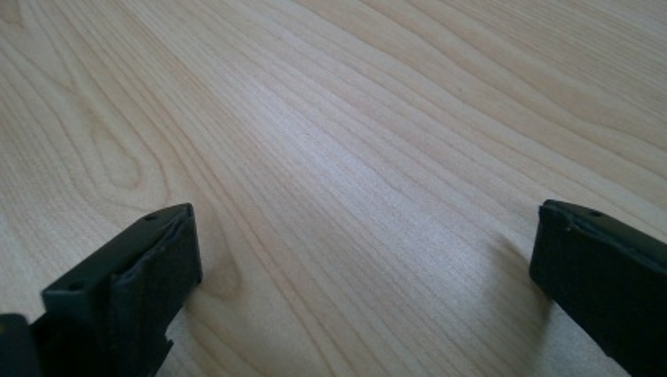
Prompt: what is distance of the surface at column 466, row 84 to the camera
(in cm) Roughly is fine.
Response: That's 13 cm.

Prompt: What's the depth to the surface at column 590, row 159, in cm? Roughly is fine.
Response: 11 cm.

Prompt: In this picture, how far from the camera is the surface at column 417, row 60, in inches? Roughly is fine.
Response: 5 in or so.

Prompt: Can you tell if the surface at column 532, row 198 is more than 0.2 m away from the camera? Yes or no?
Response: no

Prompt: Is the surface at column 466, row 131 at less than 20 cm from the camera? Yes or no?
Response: yes

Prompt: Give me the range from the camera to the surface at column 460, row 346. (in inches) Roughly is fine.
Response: I'd estimate 3 in.

